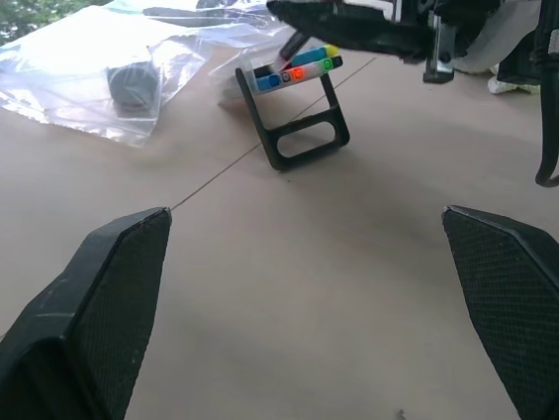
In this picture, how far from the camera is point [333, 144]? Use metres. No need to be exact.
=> That's 0.35 metres.
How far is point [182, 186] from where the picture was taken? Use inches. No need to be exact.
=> It's about 13 inches away.
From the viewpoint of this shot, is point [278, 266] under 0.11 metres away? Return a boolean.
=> false
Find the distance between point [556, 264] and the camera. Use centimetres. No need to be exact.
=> Close to 7 centimetres.
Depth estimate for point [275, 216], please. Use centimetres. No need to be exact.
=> 30 centimetres or so.
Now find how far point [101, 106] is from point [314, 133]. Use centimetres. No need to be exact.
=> About 23 centimetres.
